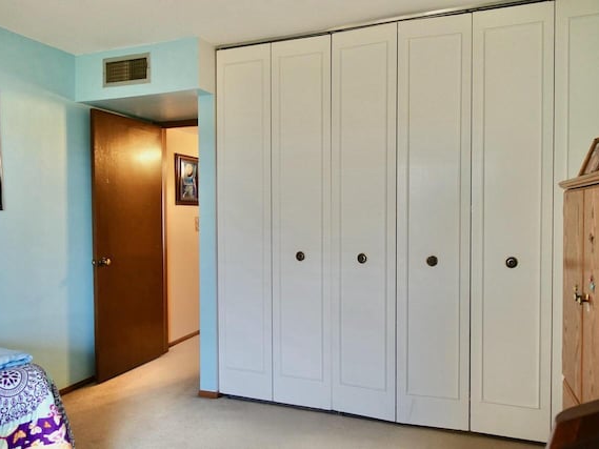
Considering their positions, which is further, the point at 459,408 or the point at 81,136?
the point at 81,136

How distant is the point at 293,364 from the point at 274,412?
1.06 feet

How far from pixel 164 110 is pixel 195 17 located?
112cm

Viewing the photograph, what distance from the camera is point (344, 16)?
2527 mm

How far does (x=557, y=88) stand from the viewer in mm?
2302

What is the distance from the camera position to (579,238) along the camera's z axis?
168cm

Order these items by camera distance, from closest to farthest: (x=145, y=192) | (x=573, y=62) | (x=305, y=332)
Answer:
1. (x=573, y=62)
2. (x=305, y=332)
3. (x=145, y=192)

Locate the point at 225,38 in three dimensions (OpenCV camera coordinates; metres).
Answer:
(-0.48, -1.21, 2.83)

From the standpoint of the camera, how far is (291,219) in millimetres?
2810

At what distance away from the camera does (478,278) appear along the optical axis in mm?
2445

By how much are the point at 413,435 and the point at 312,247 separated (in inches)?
48.4

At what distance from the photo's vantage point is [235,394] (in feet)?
9.82

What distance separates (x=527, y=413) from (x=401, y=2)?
2338 millimetres

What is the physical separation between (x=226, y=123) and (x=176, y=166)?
1.51 meters

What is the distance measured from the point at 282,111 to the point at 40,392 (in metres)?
2.00

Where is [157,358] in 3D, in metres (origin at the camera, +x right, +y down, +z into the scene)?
(-1.25, 1.18, 3.83)

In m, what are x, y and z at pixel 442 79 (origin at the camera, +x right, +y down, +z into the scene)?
(0.81, -0.82, 2.47)

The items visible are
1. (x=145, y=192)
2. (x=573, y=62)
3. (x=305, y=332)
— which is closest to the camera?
(x=573, y=62)

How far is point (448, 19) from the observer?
96.5 inches

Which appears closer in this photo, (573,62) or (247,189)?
(573,62)

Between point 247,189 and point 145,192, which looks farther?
point 145,192

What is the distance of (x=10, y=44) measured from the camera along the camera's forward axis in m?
2.67

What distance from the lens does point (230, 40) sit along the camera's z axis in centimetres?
286
